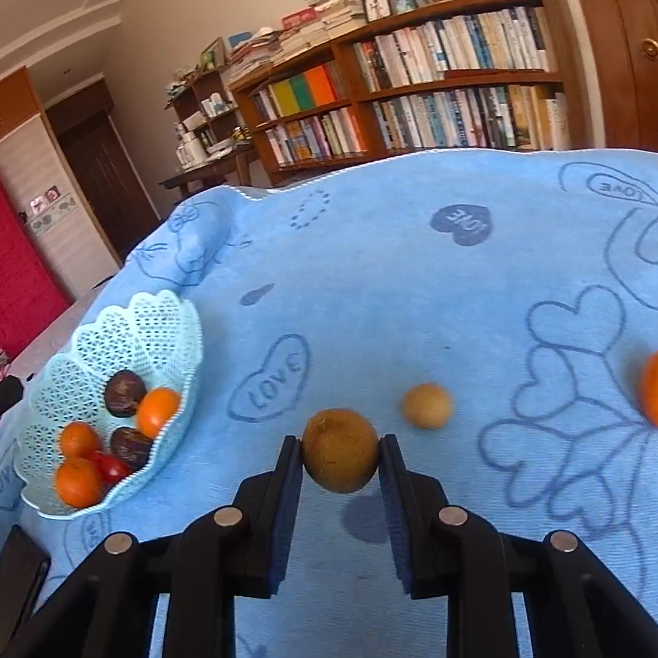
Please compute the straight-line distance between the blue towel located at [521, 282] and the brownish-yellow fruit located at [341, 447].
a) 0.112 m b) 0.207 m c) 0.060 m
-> b
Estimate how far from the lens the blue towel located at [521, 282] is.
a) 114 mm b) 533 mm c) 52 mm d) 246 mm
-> d
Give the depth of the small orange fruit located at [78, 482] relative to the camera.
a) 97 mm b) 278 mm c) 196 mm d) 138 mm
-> c
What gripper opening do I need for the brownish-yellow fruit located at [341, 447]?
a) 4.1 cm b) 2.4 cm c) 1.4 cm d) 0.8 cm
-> b
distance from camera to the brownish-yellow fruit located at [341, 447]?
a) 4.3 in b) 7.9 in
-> a
